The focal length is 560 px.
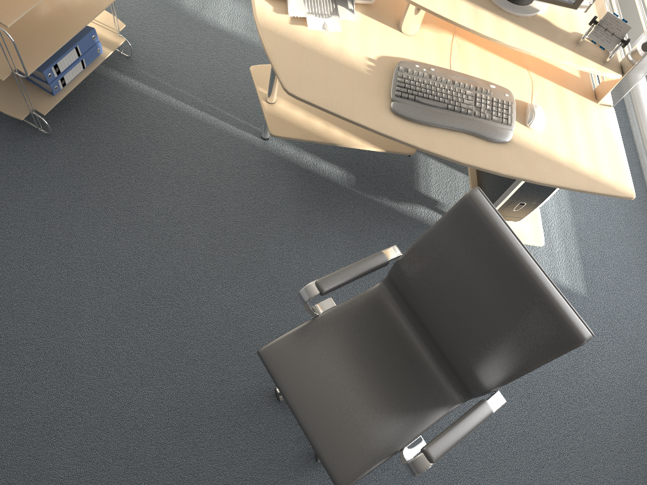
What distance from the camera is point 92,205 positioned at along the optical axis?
241 cm

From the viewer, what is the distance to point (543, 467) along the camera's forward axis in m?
2.30

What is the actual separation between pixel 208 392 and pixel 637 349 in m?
1.96

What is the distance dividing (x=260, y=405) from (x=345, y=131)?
1.21 m

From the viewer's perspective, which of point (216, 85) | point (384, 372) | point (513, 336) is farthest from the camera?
point (216, 85)

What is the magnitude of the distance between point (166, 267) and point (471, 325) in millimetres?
1323

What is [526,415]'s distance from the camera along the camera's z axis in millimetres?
2376

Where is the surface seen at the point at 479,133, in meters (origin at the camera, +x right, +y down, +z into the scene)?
(0.56, -0.39, 2.00)

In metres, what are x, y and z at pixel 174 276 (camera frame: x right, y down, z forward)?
(-0.62, 0.14, 2.35)

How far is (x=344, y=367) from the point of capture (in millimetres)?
1762

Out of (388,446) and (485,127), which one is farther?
(485,127)

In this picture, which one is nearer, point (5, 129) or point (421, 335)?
point (421, 335)

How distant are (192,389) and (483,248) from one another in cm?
127

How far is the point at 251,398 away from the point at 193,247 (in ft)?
2.27

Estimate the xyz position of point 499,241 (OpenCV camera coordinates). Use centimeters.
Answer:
(46, 0, 148)

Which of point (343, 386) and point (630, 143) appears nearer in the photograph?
point (343, 386)

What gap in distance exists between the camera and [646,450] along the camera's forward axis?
2.41 meters

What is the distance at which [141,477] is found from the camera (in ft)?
6.59

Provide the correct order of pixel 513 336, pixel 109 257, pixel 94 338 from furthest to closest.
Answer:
1. pixel 109 257
2. pixel 94 338
3. pixel 513 336

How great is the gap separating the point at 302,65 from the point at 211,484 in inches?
61.0

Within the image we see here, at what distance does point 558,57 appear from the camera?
204 centimetres

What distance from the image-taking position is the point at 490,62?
7.18 feet

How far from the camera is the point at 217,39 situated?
293 cm
